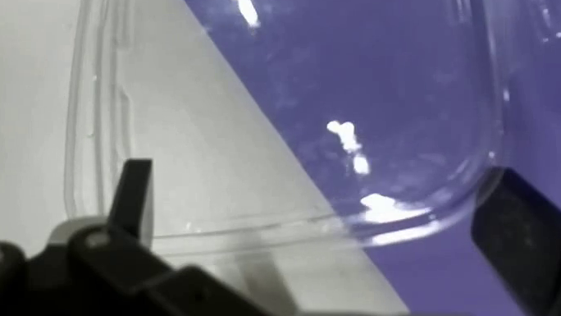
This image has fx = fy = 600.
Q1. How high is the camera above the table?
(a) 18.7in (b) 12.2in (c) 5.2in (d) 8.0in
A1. d

